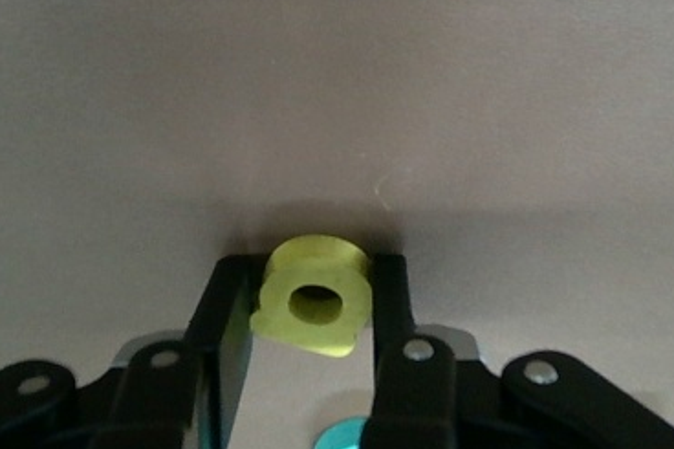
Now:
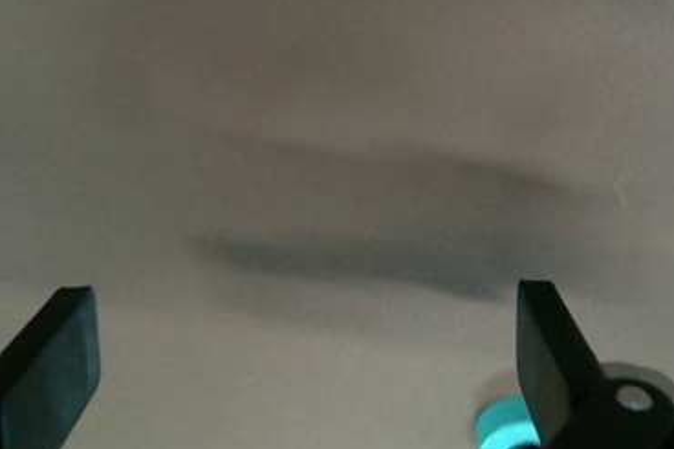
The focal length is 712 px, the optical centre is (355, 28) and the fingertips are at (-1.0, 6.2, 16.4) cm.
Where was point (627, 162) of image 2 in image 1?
[382, 165]
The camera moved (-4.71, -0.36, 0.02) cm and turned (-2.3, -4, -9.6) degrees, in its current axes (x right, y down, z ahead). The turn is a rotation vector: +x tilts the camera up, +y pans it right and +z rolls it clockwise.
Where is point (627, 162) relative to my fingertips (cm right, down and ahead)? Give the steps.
In image 1: (382, 165)
Lens distortion: small
With the camera's turn undone = (382, 165) rotated by (2.3, 4, 9.6) degrees = (411, 143)
Disparity in x = 411 - 627 = -216 px
Pixels from centre = 411 - 355 = 56 px
Depth = (focal length * move right - pixels from centre * move ahead) / disparity = (712 * (-4.71) - 56 * 0.02) / (-216) = (-3353.52 - 1.12) / (-216) = -3354.64 / (-216) = 15.5 cm
Right of the camera = (x - centre x) * depth / focal length = (627 - 355) * 15.5 / 712 = 5.9 cm
Down from the camera = (y - centre y) * depth / focal length = (162 - 28) * 15.5 / 712 = 2.9 cm
Offset = (right, down, depth) - fingertips = (5.9, 2.9, 15.5) - (-1.0, 6.2, 16.4) = (6.9, -3.3, -0.9) cm
Would the fingertips close on that exact spot? no
